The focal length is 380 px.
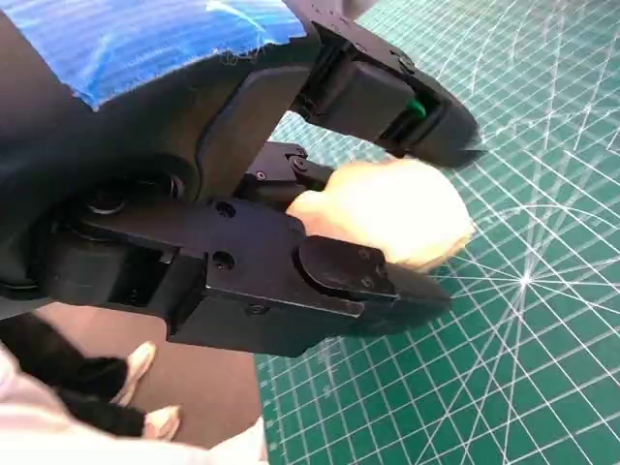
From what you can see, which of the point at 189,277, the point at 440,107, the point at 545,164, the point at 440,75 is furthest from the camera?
the point at 440,75

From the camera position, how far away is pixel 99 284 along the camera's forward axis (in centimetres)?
6.3

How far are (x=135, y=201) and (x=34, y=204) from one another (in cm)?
1.4

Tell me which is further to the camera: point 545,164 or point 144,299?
point 545,164

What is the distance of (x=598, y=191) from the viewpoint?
0.14 metres

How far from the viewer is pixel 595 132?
15.7 centimetres

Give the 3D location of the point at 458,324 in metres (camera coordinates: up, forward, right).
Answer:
(-0.034, 0.145, 0.057)

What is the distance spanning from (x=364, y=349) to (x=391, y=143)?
0.09 metres

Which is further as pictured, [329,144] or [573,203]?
[329,144]

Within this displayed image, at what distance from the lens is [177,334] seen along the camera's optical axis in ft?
0.23

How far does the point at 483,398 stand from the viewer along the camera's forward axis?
4.93 inches

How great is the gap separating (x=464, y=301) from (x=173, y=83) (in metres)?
0.13

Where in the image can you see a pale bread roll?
[387, 207]

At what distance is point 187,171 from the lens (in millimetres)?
69

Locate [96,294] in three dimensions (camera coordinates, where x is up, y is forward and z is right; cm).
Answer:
(-1.0, 6.4, -3.6)

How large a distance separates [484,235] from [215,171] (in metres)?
0.13

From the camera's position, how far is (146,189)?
0.216 feet

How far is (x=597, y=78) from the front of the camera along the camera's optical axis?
0.564ft
